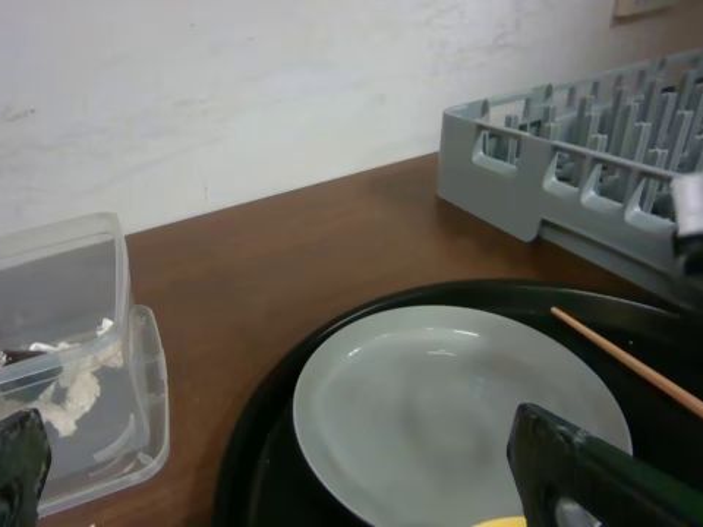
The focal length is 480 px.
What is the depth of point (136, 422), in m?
0.309
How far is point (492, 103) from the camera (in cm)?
57.1
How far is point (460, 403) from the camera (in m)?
0.311
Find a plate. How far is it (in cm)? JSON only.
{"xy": [419, 378], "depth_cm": 33.3}
